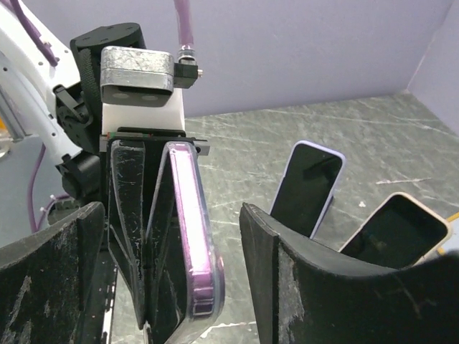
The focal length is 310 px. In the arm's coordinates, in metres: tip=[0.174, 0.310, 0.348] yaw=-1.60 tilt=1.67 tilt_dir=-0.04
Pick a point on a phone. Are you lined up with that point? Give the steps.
Phone: pixel (316, 164)
Where the gripper would land if lowered vertically: (172, 209)
Gap right in the picture ≈ 0.179 m
Gap up in the picture ≈ 0.234 m
Picture right, in the arm's axes = (cos(yaw), sin(yaw)) = (cos(-1.60), sin(-1.60)) = (-0.029, -1.000)
Picture up, in the arm's axes = (-sin(yaw), cos(yaw)) = (1.000, -0.029)
Move = gap right × picture right + gap up × picture up = 0.179 × (-0.029, -1.000) + 0.234 × (1.000, -0.029) = (0.229, -0.186) m
Target = tip + move = (0.174, 0.310) + (0.229, -0.186) = (0.403, 0.124) m
Length of the move = √(0.229² + (-0.186)²) = 0.295 m
Lined up (within 0.02 m)? 0.295 ≥ 0.02, so no
